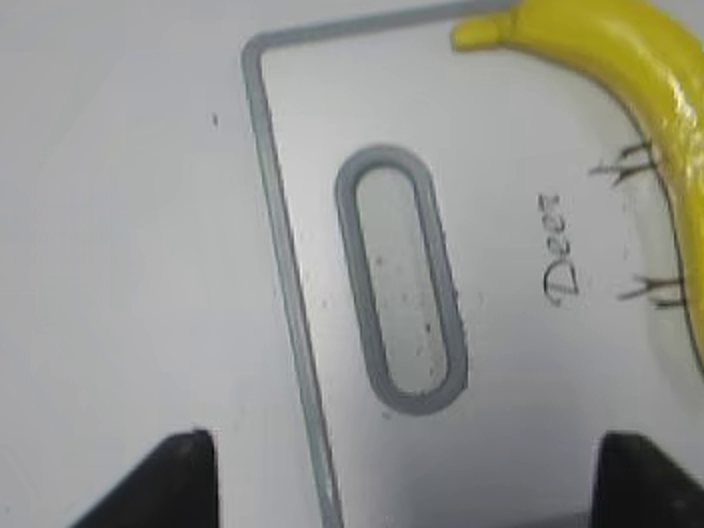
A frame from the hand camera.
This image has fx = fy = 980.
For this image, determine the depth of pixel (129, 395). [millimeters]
401 mm
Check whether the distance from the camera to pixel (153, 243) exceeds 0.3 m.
yes
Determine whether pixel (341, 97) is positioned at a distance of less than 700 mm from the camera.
yes
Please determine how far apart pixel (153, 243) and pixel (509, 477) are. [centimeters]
17.1 cm
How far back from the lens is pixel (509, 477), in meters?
0.385 m
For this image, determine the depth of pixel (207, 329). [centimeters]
40.1 cm
